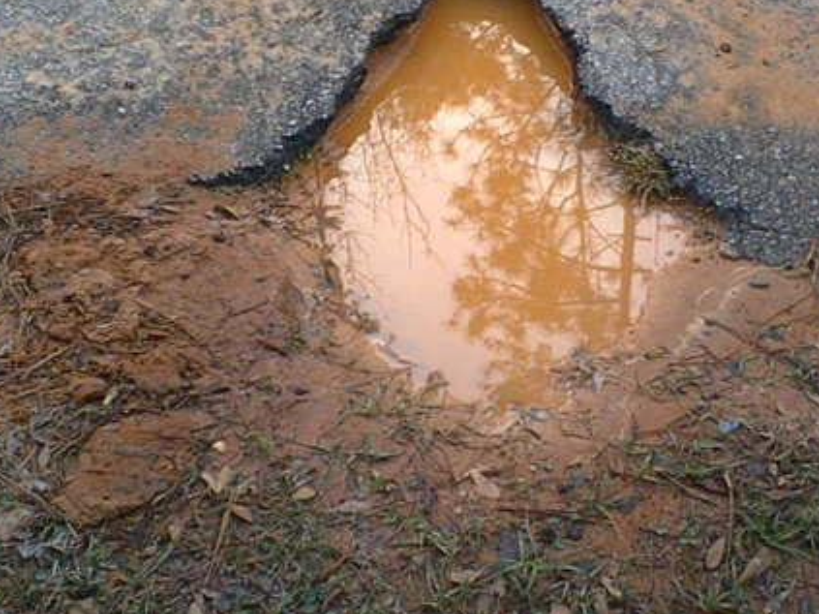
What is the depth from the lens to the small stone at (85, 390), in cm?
344.1
